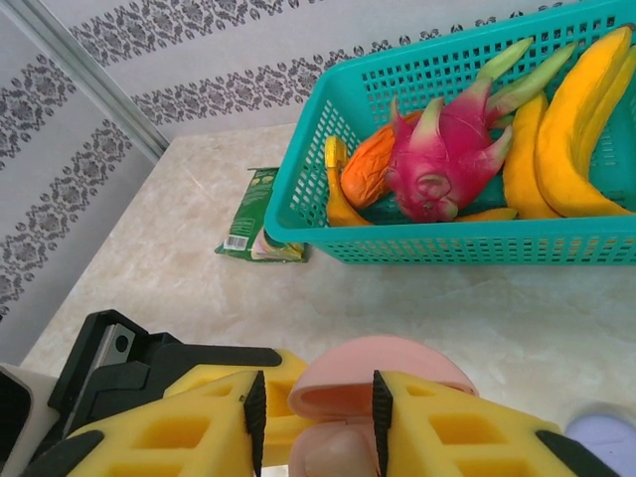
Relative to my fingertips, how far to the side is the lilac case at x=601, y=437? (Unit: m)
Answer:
right by 0.183
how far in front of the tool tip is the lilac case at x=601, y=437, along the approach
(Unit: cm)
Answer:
10.1
